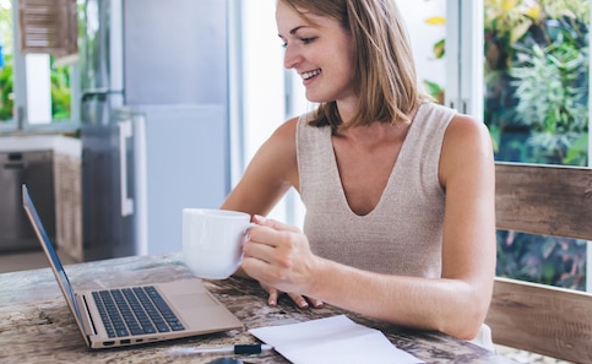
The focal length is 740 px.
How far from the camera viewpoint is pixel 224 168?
4.07 metres

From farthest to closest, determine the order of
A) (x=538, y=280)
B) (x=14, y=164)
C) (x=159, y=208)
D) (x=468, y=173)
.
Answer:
(x=14, y=164) → (x=159, y=208) → (x=538, y=280) → (x=468, y=173)

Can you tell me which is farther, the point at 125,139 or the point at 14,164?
the point at 14,164

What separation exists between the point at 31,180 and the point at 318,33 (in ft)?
15.0

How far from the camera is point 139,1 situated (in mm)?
3779

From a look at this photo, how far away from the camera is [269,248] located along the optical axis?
101 centimetres

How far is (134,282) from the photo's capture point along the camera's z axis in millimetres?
1344

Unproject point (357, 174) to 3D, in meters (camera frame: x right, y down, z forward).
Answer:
(0.12, -0.01, 1.47)

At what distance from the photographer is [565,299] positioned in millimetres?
1250

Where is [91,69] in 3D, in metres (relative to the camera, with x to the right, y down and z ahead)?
(-1.14, -0.63, 4.10)

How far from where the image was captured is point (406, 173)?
4.54 ft

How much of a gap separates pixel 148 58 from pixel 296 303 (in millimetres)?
2876

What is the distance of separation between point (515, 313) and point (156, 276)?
0.65 meters

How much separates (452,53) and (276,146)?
4.12 ft

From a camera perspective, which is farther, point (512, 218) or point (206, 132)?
point (206, 132)

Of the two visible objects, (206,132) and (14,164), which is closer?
(206,132)

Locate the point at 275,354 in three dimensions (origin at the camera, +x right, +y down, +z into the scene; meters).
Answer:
(-0.03, 0.22, 0.94)

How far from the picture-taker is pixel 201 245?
1.01 m

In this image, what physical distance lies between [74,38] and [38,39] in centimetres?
28

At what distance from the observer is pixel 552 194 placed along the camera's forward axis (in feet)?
4.35

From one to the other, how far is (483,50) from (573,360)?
5.17 feet

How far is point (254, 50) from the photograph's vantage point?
400cm

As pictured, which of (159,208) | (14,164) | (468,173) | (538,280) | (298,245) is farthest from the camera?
(14,164)
